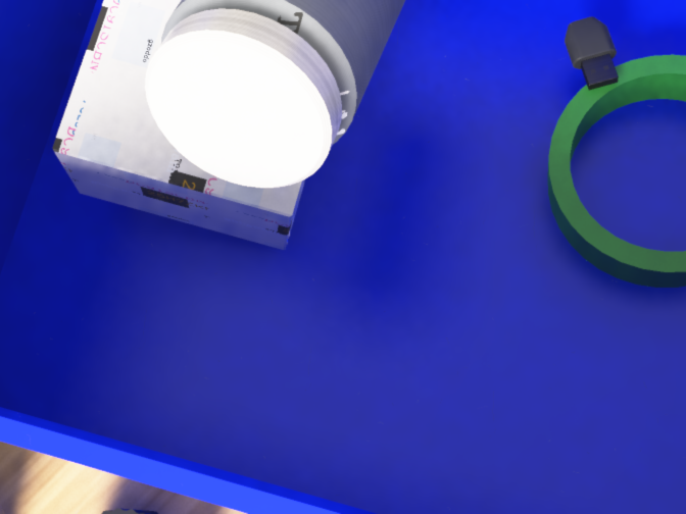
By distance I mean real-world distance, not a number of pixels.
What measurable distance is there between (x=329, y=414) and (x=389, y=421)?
0.026m

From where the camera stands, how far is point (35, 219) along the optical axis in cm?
45.7

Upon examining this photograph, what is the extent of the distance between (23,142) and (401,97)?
0.593 ft

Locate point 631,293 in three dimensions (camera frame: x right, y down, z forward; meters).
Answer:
(0.118, 0.015, 0.396)

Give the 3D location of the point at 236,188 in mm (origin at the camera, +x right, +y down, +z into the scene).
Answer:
(-42, -27, 370)

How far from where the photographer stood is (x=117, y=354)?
0.430 meters

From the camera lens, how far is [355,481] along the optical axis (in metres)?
0.394

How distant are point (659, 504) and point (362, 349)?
0.432 feet

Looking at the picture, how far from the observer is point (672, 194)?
1.326ft

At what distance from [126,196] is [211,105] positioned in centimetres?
12.9

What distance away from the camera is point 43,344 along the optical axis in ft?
1.436

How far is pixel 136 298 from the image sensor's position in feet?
1.429

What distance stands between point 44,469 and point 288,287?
0.451ft

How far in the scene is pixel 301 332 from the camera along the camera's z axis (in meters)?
0.417

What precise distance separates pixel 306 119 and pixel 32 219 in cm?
22.4

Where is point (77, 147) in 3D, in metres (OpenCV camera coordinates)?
(-0.103, -0.043, 0.367)

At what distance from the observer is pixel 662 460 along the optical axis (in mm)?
376

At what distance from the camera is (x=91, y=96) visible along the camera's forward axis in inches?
14.64
